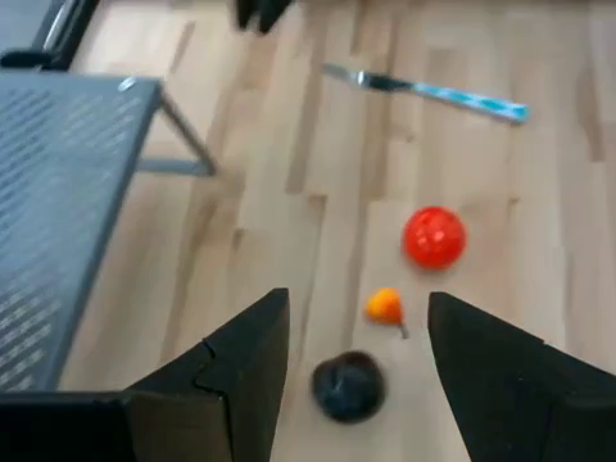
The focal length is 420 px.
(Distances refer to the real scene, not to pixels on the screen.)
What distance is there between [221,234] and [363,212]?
145mm

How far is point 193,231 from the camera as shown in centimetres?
42.9

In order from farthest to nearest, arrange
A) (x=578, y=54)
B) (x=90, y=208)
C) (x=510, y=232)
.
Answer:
(x=578, y=54), (x=510, y=232), (x=90, y=208)

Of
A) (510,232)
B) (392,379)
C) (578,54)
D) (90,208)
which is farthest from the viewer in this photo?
(578,54)

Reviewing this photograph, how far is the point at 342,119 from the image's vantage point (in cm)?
45.3

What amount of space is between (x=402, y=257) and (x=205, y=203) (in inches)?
8.22

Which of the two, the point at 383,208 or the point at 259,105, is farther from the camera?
the point at 259,105

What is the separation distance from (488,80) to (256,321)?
45.3 cm

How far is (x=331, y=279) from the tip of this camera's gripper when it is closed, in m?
0.280

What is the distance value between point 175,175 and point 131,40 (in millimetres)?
224

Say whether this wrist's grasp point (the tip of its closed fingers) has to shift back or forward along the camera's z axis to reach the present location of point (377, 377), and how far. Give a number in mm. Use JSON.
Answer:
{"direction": "forward", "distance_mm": 204}

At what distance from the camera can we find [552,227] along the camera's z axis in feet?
1.226

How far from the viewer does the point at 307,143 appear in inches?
17.64

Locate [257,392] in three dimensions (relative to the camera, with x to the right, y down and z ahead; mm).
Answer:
(-9, 29, 74)

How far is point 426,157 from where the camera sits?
1.382 ft

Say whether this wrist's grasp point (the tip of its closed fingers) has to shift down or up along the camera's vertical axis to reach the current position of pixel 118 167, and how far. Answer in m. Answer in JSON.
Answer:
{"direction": "up", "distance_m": 0.066}

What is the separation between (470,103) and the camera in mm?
433

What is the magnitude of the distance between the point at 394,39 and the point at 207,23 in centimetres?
24.1

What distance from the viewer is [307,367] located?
361 millimetres

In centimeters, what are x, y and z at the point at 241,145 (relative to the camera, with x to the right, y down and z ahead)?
(-7.2, -9.4, 45.9)

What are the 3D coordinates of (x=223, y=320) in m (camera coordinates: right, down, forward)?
(-0.078, 0.083, 0.389)

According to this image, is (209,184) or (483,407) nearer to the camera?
(483,407)

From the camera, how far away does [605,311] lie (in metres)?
0.340

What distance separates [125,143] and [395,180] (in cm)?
24.8

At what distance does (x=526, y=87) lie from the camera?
434 mm

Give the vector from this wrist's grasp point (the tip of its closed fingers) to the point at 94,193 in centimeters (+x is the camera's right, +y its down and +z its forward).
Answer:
(-16.4, -4.7, 18.8)
